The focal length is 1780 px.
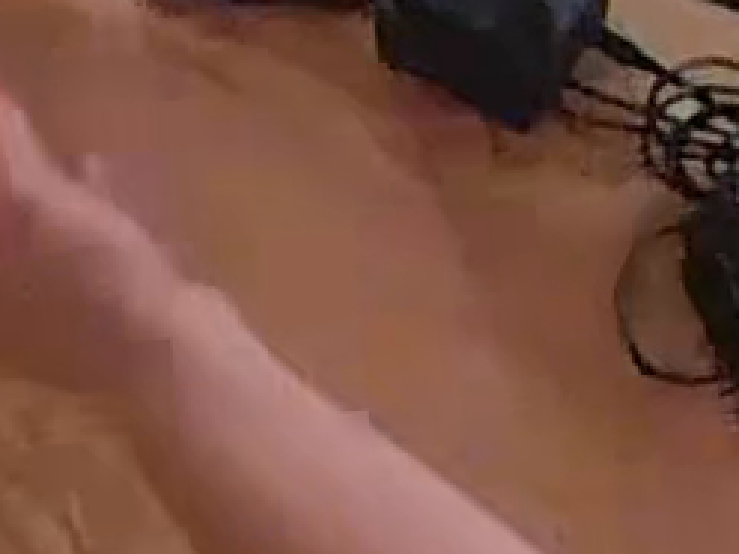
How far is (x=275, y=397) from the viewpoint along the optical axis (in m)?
0.506

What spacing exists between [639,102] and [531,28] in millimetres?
54

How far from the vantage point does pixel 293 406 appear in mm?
506

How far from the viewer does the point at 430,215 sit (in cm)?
71.7

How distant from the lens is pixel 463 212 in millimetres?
717

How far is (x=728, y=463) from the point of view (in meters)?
0.683

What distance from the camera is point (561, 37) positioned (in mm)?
728

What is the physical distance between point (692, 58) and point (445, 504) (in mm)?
300

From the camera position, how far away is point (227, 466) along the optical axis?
1.664 feet

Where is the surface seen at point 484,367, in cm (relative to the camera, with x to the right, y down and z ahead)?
(4.5, 3.6, 70.0)

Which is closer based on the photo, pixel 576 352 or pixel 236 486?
pixel 236 486

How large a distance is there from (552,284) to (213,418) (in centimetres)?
23.7

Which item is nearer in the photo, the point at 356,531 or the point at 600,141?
the point at 356,531

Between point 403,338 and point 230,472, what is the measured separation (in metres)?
0.207

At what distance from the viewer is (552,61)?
72.7 centimetres

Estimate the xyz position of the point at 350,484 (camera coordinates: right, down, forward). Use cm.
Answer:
(-0.5, 5.8, 50.1)

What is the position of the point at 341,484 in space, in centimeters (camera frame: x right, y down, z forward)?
(-0.8, 5.8, 50.2)

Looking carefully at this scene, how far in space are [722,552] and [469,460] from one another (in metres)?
0.103

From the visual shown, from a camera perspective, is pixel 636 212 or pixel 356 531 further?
pixel 636 212

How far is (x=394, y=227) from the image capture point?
71.5cm

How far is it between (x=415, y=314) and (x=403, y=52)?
0.374 feet
